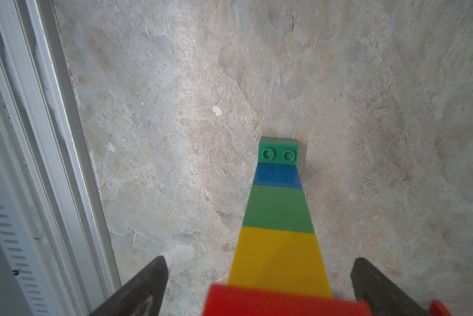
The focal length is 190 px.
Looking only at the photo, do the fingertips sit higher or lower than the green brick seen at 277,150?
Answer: In the photo, the fingertips appear lower than the green brick seen at 277,150.
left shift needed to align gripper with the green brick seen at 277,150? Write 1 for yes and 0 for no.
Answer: 0
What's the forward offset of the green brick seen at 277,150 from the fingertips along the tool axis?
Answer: 7.5 cm from the fingertips.
